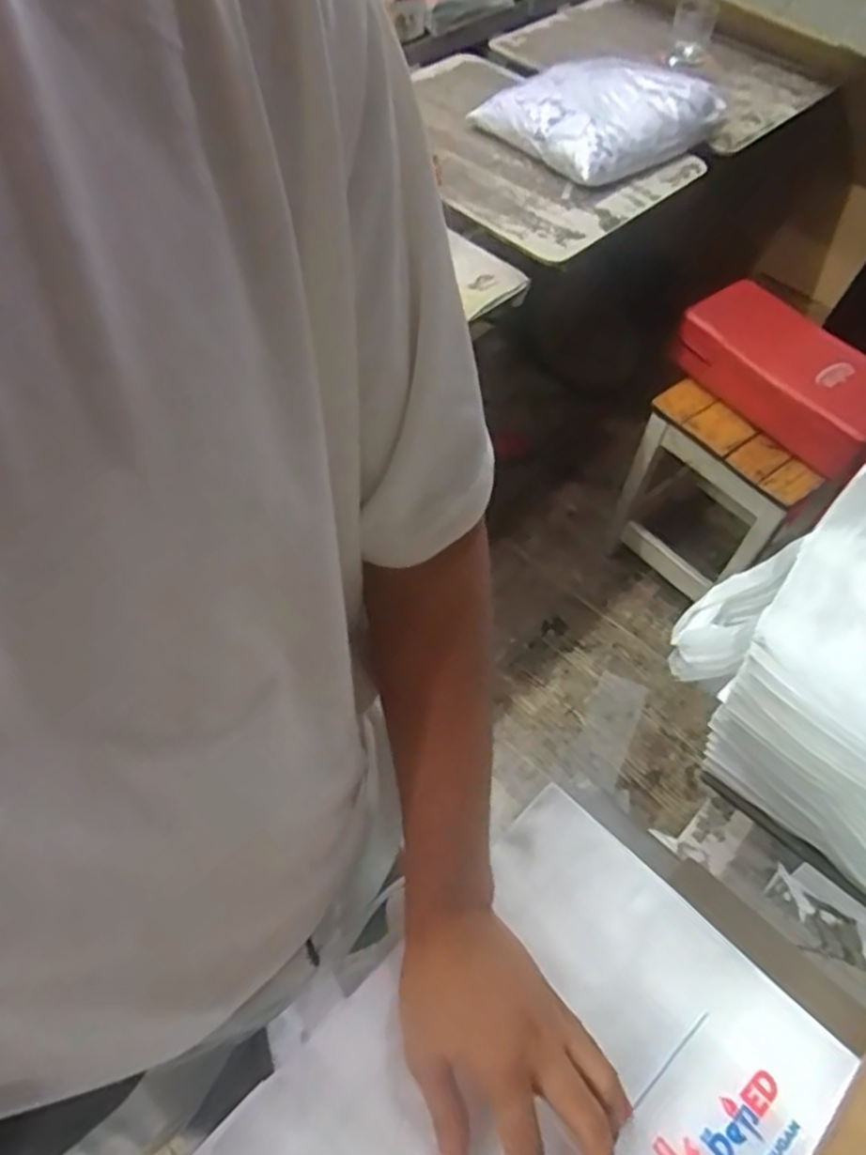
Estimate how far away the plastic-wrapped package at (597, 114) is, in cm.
116.6
